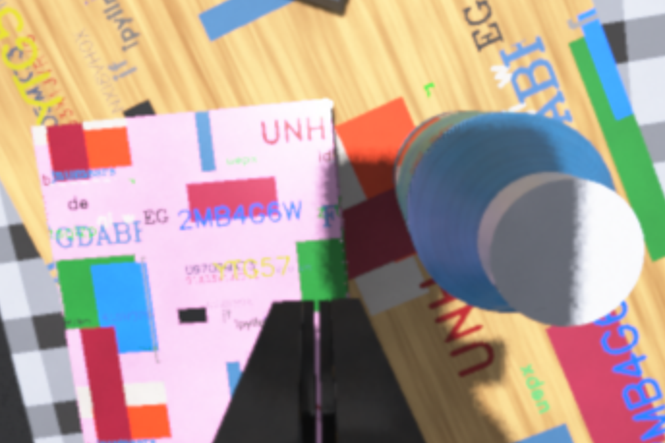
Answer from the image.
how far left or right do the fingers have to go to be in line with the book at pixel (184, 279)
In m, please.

0.055 m left, approximately.

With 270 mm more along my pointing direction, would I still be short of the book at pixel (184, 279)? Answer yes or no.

No

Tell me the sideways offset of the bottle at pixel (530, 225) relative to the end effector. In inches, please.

Close to 1.7 in right.

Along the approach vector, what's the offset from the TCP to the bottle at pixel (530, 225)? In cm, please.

Still 0.7 cm.

